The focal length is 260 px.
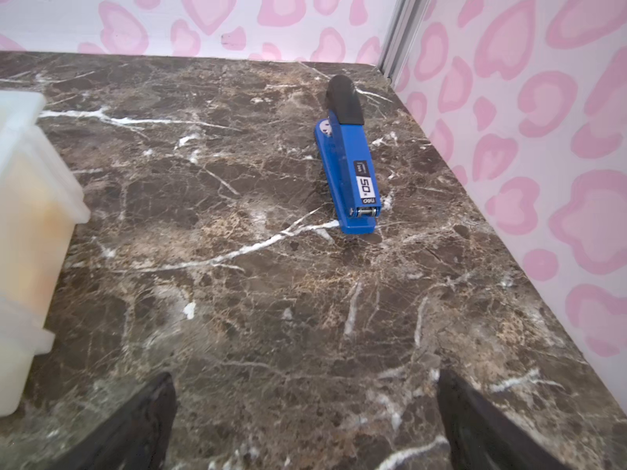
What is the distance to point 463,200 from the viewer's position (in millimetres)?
294

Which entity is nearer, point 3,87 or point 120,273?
point 120,273

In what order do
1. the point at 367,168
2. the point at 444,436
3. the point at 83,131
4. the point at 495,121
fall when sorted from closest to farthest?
1. the point at 444,436
2. the point at 367,168
3. the point at 83,131
4. the point at 495,121

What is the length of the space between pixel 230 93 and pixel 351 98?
0.164m

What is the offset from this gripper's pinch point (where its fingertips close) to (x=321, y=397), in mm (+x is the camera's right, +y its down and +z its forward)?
(9, 46, 74)

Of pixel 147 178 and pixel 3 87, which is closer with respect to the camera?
pixel 147 178

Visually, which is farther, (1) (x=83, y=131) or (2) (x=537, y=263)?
(2) (x=537, y=263)

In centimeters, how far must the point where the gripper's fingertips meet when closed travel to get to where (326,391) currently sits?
8.9

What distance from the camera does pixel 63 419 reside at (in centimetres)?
13.9

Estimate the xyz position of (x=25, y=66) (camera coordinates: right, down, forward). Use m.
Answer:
(-0.328, -0.179, 0.290)

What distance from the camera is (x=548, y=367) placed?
0.206 metres

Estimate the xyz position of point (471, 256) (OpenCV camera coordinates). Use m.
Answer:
(0.148, 0.019, 0.253)

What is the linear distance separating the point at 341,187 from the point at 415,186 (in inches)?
3.67

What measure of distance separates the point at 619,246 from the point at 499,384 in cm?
17.2

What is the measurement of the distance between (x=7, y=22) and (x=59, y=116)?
186 millimetres

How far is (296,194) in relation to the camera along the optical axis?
25.6 cm

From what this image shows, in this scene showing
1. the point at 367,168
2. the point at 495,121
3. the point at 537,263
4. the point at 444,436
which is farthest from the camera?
the point at 495,121

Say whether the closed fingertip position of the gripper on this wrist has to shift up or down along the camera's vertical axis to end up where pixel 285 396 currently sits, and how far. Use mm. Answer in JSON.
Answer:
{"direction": "down", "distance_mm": 44}

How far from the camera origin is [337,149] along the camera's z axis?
0.253m

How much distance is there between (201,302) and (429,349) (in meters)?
0.169

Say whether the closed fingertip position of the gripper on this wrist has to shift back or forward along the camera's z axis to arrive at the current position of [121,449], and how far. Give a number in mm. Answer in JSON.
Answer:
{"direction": "back", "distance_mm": 27}

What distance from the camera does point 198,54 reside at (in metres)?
0.394

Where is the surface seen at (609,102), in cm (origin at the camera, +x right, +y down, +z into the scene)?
(25.6, -10.8, 23.7)

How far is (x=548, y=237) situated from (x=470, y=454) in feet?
0.985

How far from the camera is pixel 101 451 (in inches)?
2.42

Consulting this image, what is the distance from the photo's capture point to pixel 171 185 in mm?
236

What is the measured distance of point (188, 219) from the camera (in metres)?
0.220
